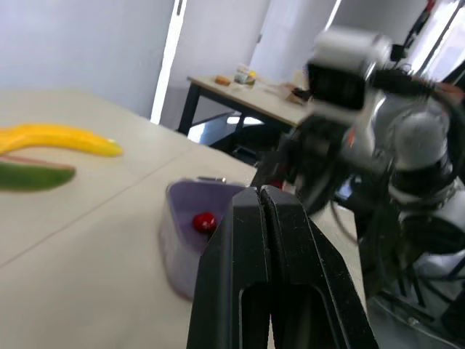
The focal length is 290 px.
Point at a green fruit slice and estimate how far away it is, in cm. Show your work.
Position in the image: (22, 174)
Opposite edges: (37, 161), (37, 190)
Apparent size = 190 - 161 = 29 px
Physical size: about 3.9 cm
Depth = focal length * physical size / apparent size = 290 * 3.9 / 29 = 39.0 cm
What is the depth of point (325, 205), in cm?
20.7
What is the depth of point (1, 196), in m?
0.350
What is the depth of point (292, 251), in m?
0.061
